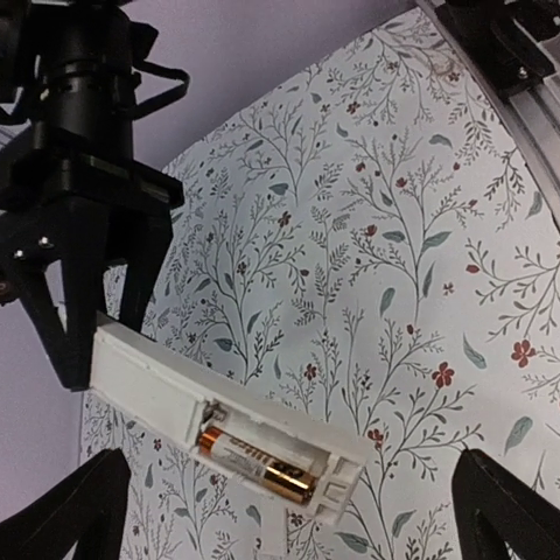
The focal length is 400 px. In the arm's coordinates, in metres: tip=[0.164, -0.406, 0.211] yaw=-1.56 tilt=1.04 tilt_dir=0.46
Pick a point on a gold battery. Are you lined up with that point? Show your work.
Gold battery: at (288, 481)
Going straight down, the gripper lands at: (341, 475)
Offset right in the picture: about -0.018 m
Offset up in the picture: about -0.002 m
Picture right, in the arm's axes = (cos(yaw), sin(yaw)) = (cos(-1.56), sin(-1.56)) = (0.011, -1.000)
Picture up, in the arm's axes = (-sin(yaw), cos(yaw)) = (1.000, 0.011)
Move = offset right * picture right + offset up * picture up = -0.018 * (0.011, -1.000) + (-0.002) * (1.000, 0.011) = (-0.002, 0.018) m
Target = tip + move = (0.164, -0.406) + (-0.002, 0.018) = (0.162, -0.388) m
Distance to move = sqrt((-0.002)^2 + 0.018^2) = 0.018 m
Lined up (within 0.02 m)? 0.018 < 0.02, so yes
